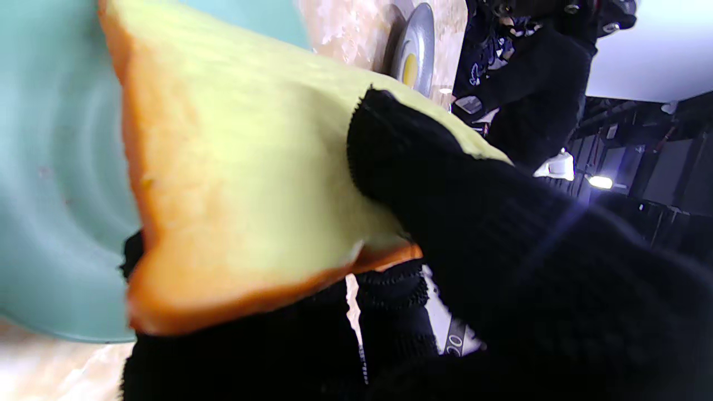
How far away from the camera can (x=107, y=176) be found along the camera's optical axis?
121mm

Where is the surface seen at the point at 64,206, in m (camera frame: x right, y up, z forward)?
(-0.103, -0.003, 0.111)

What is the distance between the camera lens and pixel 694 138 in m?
2.11

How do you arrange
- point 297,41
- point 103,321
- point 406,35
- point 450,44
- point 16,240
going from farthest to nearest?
1. point 450,44
2. point 406,35
3. point 297,41
4. point 103,321
5. point 16,240

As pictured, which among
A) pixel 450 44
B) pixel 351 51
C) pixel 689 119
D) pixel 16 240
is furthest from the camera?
pixel 689 119

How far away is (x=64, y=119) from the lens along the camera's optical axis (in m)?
0.10

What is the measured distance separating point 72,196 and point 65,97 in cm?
3.6

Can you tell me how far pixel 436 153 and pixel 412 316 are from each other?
0.241ft

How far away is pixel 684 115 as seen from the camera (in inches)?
85.90

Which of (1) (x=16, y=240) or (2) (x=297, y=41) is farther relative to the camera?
(2) (x=297, y=41)

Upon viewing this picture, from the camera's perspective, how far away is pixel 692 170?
2096 millimetres

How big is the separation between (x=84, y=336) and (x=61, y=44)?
106mm

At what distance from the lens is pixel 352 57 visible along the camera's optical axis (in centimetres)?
26.6

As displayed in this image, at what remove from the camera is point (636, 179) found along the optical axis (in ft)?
7.91

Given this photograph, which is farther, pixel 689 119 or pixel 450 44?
pixel 689 119

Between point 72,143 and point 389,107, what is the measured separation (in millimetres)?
113

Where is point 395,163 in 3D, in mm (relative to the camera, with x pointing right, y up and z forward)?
(12, 8, 73)

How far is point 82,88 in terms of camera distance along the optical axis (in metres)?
0.11

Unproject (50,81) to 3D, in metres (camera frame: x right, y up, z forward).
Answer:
(-0.096, 0.039, 0.098)

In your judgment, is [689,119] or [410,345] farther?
[689,119]

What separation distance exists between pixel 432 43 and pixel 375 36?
163 millimetres

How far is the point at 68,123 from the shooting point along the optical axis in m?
0.11

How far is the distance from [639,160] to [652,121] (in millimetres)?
305
